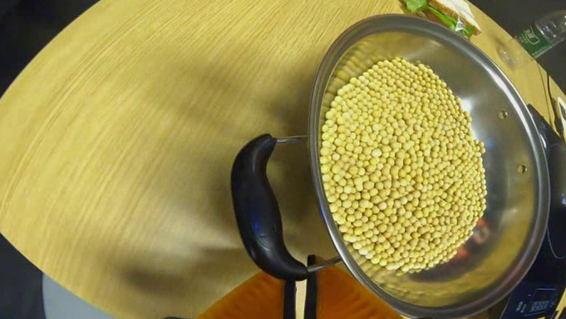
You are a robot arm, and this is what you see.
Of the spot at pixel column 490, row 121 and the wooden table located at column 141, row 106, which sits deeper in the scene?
The spot at pixel column 490, row 121
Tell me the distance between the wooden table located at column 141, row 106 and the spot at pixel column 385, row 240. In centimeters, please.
20.3 cm
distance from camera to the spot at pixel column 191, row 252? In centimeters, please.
15.0 cm
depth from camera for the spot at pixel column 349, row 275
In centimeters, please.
11.9 cm
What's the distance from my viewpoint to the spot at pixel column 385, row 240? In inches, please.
7.0 in
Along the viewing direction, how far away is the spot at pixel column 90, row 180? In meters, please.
0.143 m
